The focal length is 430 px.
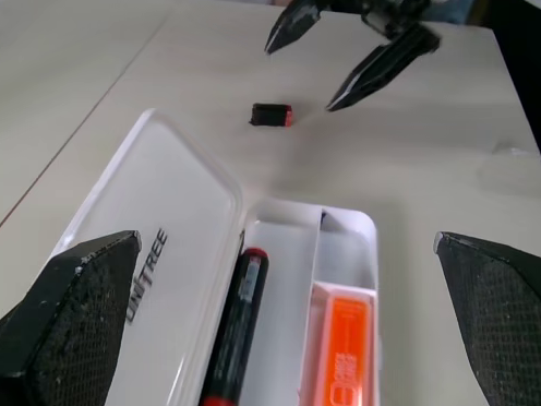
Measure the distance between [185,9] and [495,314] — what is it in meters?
0.57

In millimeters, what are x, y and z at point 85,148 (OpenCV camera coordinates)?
(-150, -44, 343)

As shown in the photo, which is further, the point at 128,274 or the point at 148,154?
the point at 148,154

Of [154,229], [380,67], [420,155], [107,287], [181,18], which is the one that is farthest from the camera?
[181,18]

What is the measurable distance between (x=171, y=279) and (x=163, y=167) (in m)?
0.06

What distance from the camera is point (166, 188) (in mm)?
235

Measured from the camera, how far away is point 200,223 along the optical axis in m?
0.25

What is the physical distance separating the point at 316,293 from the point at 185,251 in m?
0.08

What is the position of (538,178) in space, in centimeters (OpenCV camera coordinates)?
(21.4, -2.0, 35.4)

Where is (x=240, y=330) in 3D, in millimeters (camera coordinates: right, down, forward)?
(-16, 67, 224)

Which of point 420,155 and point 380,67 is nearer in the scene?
point 380,67

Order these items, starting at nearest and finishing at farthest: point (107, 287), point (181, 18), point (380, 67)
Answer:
point (107, 287)
point (380, 67)
point (181, 18)

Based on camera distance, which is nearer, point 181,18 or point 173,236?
point 173,236

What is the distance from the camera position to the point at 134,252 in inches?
3.83

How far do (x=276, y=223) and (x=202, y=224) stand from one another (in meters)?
0.07

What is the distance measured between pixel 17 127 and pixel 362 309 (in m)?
0.32

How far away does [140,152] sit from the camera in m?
0.23

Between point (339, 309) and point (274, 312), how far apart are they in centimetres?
3.8

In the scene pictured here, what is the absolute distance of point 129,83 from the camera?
0.42m

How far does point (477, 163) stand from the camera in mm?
361

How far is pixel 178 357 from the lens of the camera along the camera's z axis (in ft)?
0.67

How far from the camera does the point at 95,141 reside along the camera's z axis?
0.35 metres

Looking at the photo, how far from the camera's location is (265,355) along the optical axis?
23.3cm
